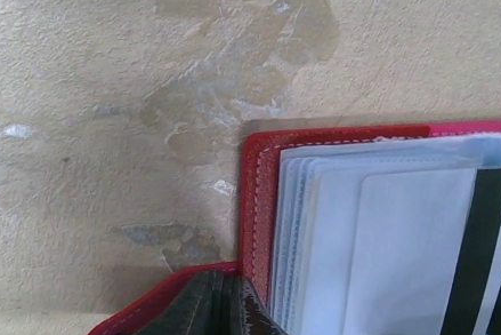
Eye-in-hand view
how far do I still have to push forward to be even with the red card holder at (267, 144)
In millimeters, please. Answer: In the gripper's forward direction, the gap from the tips to the red card holder at (267, 144) measures 23 millimeters.
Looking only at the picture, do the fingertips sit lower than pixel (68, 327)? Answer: Nope.
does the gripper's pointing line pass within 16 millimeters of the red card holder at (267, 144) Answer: nope
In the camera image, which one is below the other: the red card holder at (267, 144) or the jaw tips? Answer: The jaw tips appear below the red card holder at (267, 144) in the camera image.
